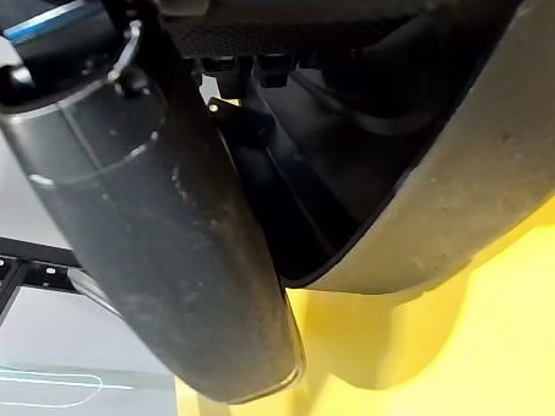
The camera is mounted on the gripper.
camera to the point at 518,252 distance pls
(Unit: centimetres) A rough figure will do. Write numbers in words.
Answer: eleven centimetres
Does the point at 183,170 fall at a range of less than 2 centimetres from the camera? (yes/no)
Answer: no
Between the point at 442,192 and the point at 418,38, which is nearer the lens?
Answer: the point at 442,192
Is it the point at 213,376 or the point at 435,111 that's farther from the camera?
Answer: the point at 435,111
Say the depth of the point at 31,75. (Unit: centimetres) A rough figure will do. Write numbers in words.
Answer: four centimetres
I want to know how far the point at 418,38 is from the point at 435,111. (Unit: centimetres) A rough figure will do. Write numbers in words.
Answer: two centimetres
